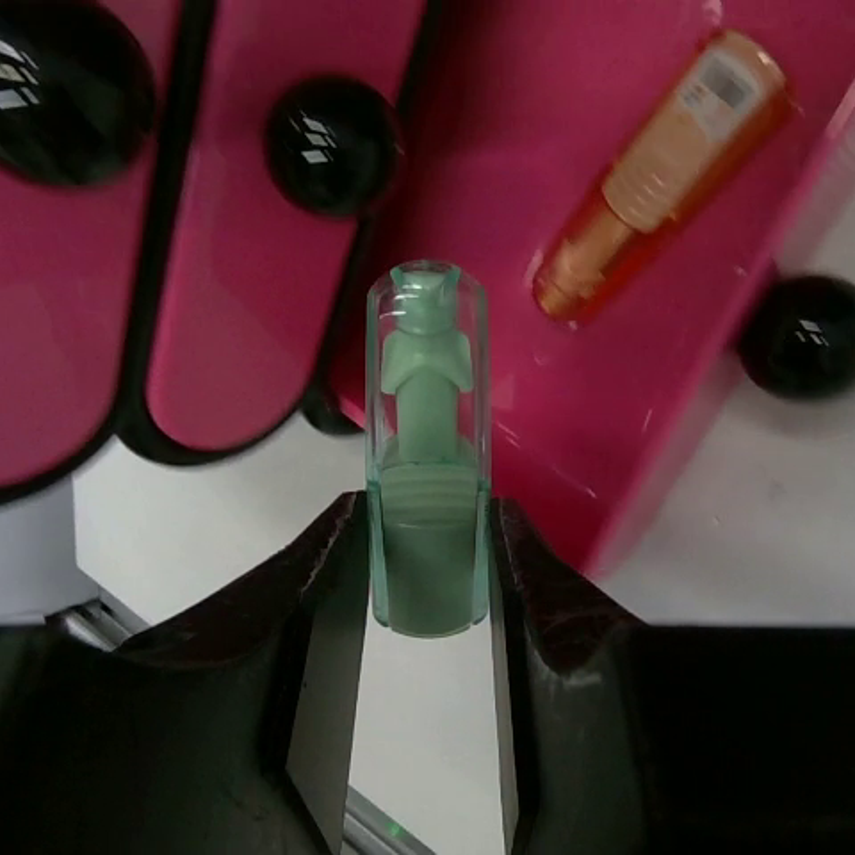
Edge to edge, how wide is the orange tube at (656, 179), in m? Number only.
0.024

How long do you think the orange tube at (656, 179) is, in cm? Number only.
8.4

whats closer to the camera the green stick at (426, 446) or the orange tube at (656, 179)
green stick

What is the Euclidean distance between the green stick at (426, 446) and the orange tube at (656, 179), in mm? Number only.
100

